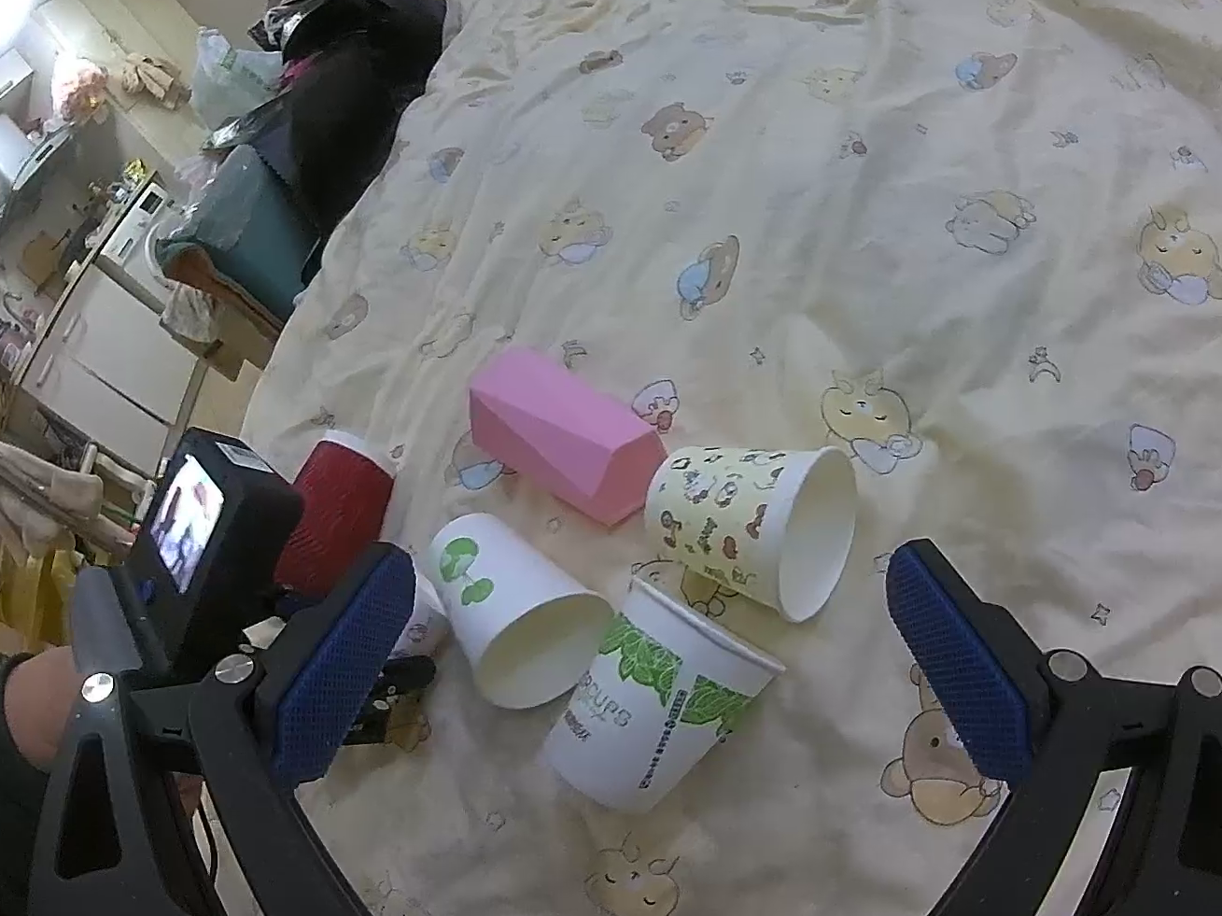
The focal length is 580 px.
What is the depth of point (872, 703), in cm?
19.1
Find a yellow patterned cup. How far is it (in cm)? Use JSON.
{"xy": [764, 522], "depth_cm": 19.2}
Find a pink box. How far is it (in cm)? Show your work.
Position in the image: (535, 416)
Opposite edges: (534, 481), (590, 387)
Apparent size = √((590 − 534)² + (481 − 387)²) = 109 px
Physical size ≈ 5.4 cm
Depth = focal length × physical size / apparent size = 580 × 5.4 / 109 = 28.7 cm
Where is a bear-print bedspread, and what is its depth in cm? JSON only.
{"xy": [1018, 160], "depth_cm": 27.0}
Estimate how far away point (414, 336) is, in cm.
43.9
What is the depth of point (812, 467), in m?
0.198
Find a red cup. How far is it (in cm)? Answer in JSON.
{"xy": [344, 485], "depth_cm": 32.2}
